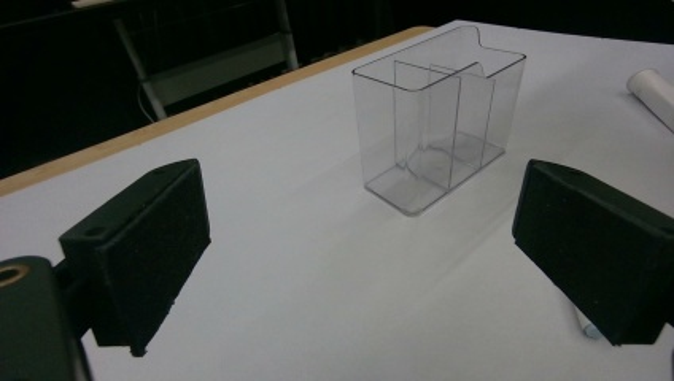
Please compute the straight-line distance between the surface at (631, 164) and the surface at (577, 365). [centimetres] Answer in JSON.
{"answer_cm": 19.7}
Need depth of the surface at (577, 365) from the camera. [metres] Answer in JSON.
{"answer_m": 0.170}
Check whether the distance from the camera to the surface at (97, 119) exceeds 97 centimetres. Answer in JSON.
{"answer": true}
